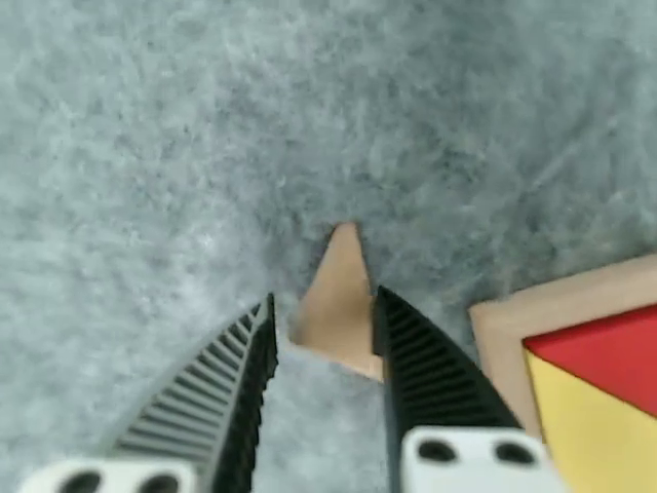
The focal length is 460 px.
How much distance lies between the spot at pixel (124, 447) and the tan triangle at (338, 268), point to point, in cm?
Roughly 6.9 cm in a straight line.
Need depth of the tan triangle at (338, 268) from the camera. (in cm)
It's 12.9 cm away.
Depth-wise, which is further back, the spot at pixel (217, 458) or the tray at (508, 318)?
It would be the tray at (508, 318).
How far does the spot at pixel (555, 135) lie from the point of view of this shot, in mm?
It's 123 mm away.
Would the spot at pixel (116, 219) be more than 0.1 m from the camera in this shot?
Yes.
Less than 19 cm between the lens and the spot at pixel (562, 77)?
Yes.
